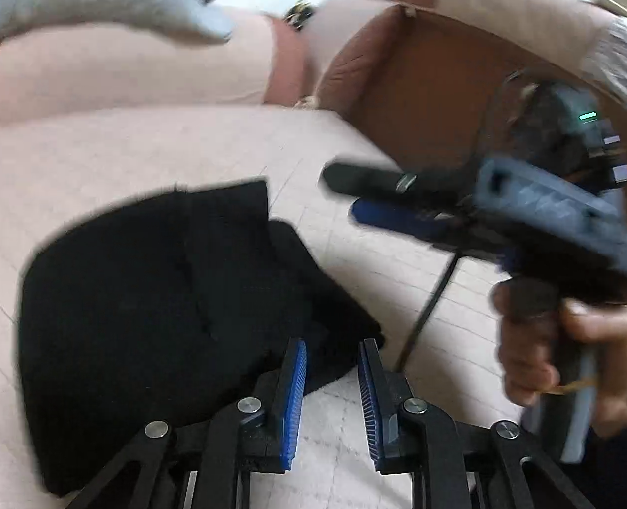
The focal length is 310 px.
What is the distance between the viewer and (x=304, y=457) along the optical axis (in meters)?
0.161

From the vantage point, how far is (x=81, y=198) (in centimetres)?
25.4

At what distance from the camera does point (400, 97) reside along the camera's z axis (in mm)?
618

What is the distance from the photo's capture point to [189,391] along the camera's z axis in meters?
0.152

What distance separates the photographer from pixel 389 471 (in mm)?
64

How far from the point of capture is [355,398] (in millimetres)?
204

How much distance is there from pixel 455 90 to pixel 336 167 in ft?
1.791

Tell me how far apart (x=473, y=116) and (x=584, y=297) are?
51.3 centimetres

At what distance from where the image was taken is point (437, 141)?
0.549m

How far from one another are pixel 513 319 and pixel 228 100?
625 millimetres

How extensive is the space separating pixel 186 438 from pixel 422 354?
22.7cm

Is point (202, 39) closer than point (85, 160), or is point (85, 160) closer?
point (85, 160)

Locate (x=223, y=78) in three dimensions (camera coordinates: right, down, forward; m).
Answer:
(-0.186, -0.358, 0.526)

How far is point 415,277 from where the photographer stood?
322 millimetres

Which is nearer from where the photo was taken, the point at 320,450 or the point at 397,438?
the point at 397,438

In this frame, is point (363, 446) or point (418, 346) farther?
point (418, 346)

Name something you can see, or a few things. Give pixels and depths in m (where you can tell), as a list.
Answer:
- brown headboard (435, 81): 0.544 m
- black pants (162, 309)
- black cable (430, 309)
- pink quilted bed (62, 160)

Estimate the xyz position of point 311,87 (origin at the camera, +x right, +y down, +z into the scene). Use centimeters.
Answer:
(-1.1, -40.3, 65.7)
